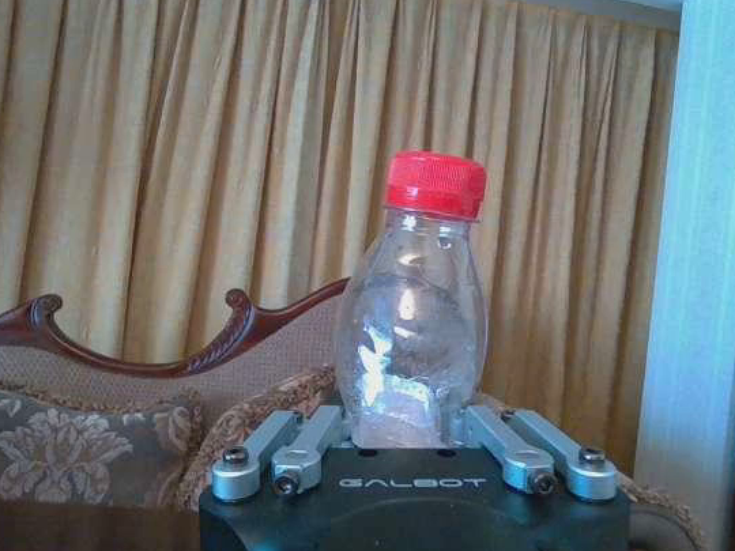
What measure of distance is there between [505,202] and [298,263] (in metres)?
0.960

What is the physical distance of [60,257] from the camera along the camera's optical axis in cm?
212.8

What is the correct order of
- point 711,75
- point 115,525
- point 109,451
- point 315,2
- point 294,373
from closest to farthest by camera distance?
point 115,525 < point 109,451 < point 294,373 < point 711,75 < point 315,2

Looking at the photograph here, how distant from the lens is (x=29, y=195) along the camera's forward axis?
6.881ft

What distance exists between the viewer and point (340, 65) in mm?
2284

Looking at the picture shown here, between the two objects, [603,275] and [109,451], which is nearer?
[109,451]

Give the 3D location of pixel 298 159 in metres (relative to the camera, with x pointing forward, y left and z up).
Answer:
(2.212, 0.283, 0.479)

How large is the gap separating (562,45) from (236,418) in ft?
7.103

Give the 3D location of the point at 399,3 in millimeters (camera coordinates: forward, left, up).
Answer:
(2327, -141, 1191)

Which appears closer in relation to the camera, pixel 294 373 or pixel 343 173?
pixel 294 373

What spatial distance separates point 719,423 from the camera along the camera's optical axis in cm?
164.1

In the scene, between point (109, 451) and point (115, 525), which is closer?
point (115, 525)

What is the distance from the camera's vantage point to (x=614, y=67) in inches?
97.66

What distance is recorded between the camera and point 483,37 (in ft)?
7.814

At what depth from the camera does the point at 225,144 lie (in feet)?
7.244

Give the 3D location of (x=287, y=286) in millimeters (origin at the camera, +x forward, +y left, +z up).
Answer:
(2194, 326, -45)

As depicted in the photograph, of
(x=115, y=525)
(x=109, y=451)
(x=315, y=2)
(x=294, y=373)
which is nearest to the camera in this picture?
(x=115, y=525)

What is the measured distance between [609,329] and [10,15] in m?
2.850

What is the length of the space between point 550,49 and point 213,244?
68.73 inches

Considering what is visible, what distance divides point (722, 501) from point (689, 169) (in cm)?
112.3

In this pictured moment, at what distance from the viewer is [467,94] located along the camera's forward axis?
93.18 inches

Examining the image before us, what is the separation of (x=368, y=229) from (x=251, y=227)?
1.607ft

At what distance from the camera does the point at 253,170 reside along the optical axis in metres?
2.202
